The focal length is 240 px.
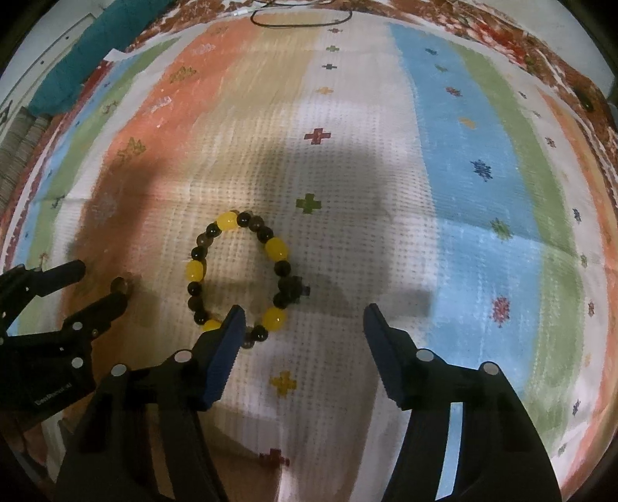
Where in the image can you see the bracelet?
(201, 266)

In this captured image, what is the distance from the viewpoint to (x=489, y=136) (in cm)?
16.4

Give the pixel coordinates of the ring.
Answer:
(121,285)

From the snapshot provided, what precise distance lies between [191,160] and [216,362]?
0.525ft

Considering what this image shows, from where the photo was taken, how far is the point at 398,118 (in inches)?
6.63

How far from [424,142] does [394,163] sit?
0.040 meters

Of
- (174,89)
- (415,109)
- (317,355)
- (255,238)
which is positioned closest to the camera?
(317,355)

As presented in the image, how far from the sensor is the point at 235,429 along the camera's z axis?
0.373 feet

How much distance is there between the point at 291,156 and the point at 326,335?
0.122m

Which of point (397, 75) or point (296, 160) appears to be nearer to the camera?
point (296, 160)

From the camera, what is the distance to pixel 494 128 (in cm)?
16.8

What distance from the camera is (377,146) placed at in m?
0.160

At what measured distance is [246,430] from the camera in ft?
0.372

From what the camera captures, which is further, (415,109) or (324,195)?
(415,109)

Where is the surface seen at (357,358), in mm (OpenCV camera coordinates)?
(28, 59, 122)

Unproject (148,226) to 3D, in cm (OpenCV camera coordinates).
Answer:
(-12.2, -2.0, 15.2)

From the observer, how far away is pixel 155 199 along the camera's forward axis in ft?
0.520

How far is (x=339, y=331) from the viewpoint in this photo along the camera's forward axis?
0.127m

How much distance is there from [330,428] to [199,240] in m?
0.144
